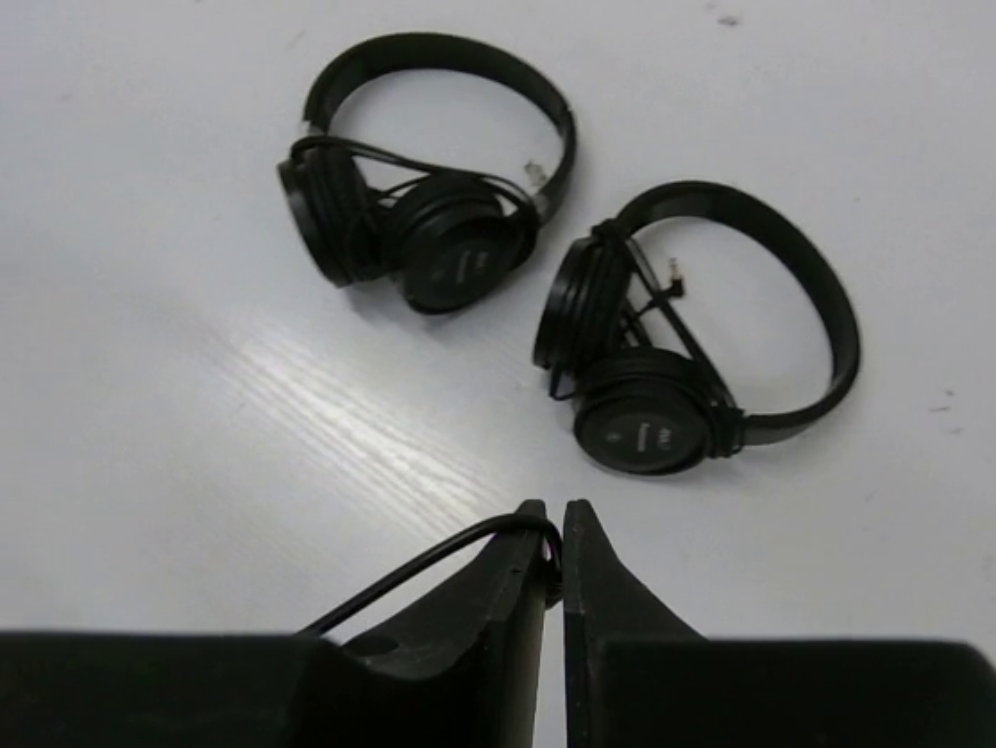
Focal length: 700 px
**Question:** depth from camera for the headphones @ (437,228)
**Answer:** The depth is 0.321 meters.

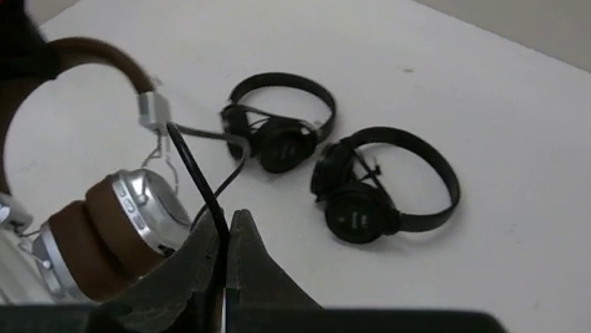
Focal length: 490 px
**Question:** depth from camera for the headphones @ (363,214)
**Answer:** The depth is 0.523 meters.

